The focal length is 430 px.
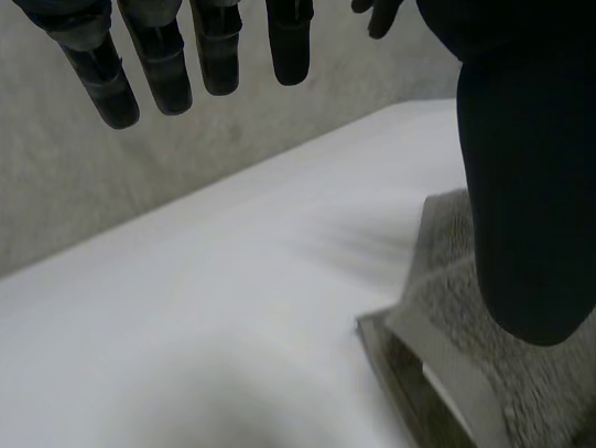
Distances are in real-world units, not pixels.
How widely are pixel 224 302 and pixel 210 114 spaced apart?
1.532 feet

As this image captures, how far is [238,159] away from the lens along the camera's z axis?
83.0 centimetres

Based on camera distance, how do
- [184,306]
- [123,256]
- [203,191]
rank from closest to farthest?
[184,306], [123,256], [203,191]

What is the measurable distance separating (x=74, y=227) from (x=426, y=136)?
0.590m

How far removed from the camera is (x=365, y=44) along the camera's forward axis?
960 mm

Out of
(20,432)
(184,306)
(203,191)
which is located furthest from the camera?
(203,191)

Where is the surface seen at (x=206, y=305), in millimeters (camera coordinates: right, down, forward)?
(-89, 79, 418)

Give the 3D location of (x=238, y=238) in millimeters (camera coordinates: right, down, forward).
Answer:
(-74, 19, 538)

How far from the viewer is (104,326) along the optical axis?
432mm

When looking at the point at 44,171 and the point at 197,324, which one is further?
the point at 44,171

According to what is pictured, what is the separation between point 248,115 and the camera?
2.710 feet

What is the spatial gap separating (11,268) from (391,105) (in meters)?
0.840

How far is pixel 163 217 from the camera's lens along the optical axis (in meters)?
0.696

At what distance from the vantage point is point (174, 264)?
1.708 feet

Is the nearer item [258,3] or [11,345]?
[11,345]

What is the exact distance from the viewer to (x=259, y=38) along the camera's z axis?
0.810 metres

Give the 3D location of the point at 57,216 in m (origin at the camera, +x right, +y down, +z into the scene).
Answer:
(-0.370, -0.011, 0.668)

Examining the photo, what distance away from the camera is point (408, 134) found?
0.765 meters

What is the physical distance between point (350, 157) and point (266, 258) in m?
0.326

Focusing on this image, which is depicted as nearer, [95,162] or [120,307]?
[120,307]

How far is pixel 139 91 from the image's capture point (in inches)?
27.70

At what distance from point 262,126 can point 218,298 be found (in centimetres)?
49.9

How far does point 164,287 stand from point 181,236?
13.6 centimetres
